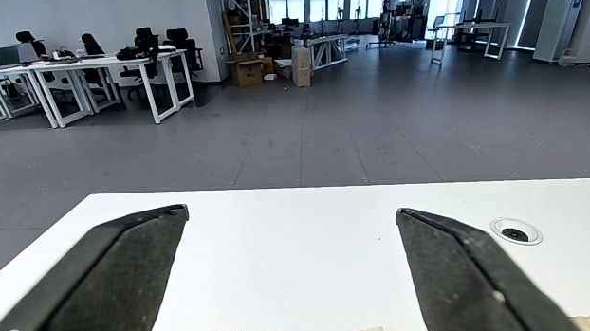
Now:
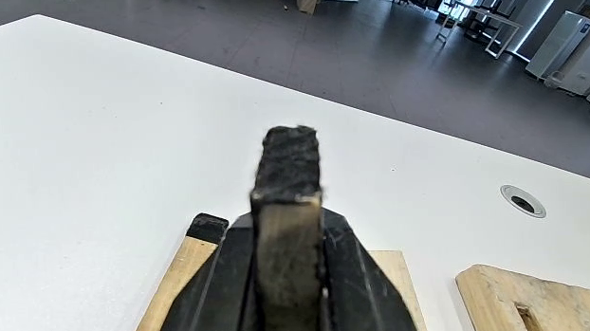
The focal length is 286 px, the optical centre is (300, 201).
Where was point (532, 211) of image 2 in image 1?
[526, 239]
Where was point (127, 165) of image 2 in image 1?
[164, 305]
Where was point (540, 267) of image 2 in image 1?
hidden
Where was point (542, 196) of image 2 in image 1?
[536, 220]
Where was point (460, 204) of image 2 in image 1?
hidden
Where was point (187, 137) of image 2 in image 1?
[204, 265]
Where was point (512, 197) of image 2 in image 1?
[503, 231]
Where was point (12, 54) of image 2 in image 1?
[77, 236]
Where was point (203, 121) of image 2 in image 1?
[215, 247]
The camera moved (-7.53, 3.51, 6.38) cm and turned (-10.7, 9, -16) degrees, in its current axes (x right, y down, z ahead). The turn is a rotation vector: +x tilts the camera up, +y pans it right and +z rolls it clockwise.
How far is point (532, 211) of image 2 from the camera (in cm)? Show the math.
Match in image 1: (526, 239)
Lens distortion: small
Corrected for the turn = (526, 239) rotated by (10.7, -9, 16) degrees = (447, 233)
Parallax in x = 447 - 532 = -85 px
Pixels from centre = 447 - 300 = 147 px
Depth = (focal length * move right - pixels from centre * move ahead) / parallax = (286 * (-7.53) - 147 * 6.38) / (-85) = (-2153.58 - 937.86) / (-85) = -3091.44 / (-85) = 36.4 cm
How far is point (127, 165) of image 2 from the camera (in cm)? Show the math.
Match in image 1: (164, 305)
Lens distortion: small
Corrected for the turn = (164, 305) rotated by (10.7, -9, 16) degrees = (93, 206)
Parallax in y = 206 - 165 = 41 px
Pixels from centre = 206 - 201 = 5 px
Depth = (focal length * move down - pixels from centre * move ahead) / parallax = (286 * 3.51 - 5 * 6.38) / 41 = (1003.86 - 31.9) / 41 = 971.96 / 41 = 23.7 cm
